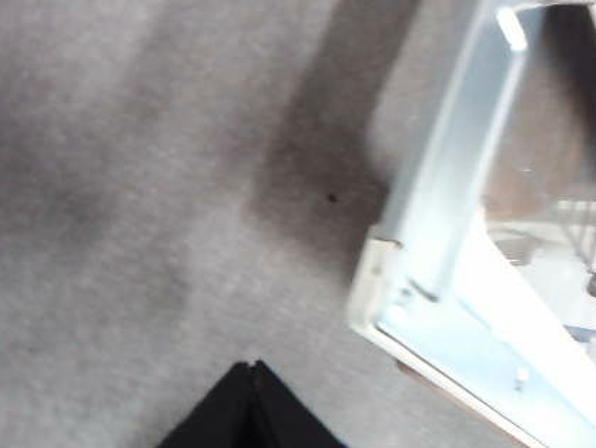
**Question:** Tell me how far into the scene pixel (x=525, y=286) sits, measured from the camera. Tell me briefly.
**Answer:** Pixel (x=525, y=286) lies at roughly 206 mm from the camera.

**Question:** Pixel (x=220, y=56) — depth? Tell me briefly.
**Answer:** The depth at pixel (x=220, y=56) is 172 mm.

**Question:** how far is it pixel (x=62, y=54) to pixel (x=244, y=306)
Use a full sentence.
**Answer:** In the real scene, pixel (x=62, y=54) and pixel (x=244, y=306) are separated by 86 mm, point to point.

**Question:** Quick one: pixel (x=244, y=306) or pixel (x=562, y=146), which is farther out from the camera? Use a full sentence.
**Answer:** Between pixel (x=562, y=146) and pixel (x=244, y=306), the one lying at greater depth is pixel (x=562, y=146).

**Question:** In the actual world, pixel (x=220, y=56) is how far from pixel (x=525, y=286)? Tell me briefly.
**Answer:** From pixel (x=220, y=56) to pixel (x=525, y=286) it is 116 mm.

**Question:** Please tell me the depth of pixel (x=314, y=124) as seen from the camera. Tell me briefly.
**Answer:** The camera is separated from pixel (x=314, y=124) by 202 mm.

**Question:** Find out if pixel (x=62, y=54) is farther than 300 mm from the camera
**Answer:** nope

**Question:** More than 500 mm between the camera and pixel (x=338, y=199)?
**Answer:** nope

